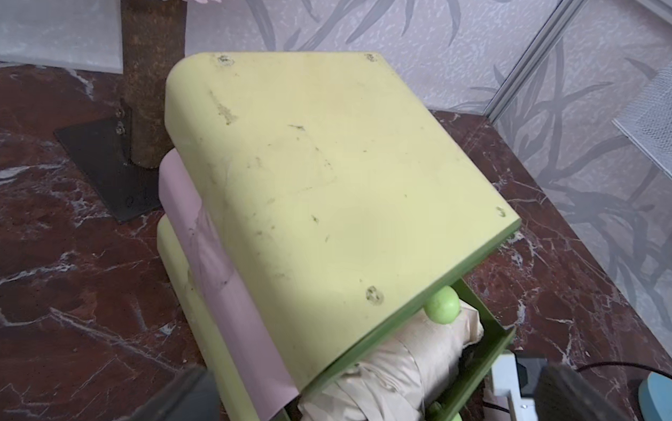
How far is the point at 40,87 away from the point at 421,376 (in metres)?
0.53

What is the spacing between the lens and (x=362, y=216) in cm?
20.7

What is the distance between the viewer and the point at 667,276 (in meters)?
0.62

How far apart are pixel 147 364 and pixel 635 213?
829 mm

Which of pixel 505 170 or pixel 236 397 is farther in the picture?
pixel 505 170

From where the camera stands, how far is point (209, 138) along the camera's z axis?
0.694ft

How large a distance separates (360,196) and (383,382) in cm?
11.3

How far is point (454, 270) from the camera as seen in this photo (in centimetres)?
21.1

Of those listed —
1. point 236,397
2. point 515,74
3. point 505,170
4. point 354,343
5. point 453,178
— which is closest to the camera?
point 354,343

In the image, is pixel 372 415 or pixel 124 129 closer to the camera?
pixel 372 415

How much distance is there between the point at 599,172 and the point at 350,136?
2.383 feet

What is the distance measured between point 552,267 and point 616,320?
0.427ft

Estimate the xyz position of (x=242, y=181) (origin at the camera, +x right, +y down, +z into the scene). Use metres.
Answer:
(-0.050, -0.016, 0.201)

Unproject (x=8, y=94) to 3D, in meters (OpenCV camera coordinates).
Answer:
(-0.374, -0.128, 0.450)

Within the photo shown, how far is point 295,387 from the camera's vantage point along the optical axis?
21.1 cm

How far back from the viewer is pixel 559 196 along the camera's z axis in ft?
2.59

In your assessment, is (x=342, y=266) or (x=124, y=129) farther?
(x=124, y=129)

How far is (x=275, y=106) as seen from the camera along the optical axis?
0.760 feet

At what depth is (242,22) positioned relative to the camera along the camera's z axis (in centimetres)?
56.3

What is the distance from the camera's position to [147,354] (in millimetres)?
343

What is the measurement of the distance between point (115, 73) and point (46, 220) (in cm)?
23.9

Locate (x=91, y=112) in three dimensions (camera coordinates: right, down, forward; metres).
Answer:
(-0.299, -0.116, 0.473)

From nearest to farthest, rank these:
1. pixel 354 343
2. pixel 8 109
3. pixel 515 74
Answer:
pixel 354 343
pixel 8 109
pixel 515 74
